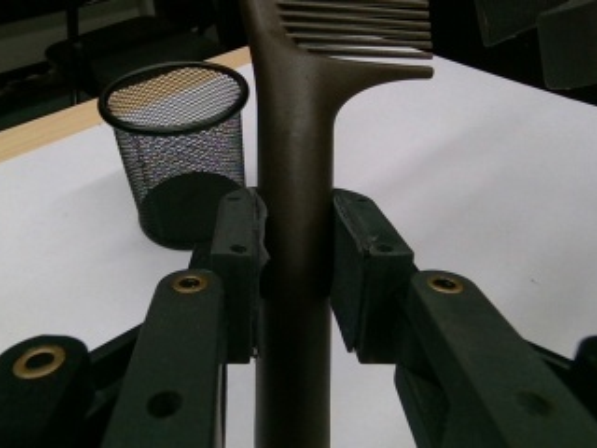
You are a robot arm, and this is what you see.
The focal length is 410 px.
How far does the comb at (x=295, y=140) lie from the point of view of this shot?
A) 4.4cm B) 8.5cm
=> B
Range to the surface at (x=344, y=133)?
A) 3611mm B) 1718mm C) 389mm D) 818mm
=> C
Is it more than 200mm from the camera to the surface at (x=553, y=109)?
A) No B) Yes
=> B
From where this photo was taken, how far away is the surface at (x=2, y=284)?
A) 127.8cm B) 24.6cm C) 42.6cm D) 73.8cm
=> B
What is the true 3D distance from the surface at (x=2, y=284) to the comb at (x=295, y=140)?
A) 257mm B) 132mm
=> A
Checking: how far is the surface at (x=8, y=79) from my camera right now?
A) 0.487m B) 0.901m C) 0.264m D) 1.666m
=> D
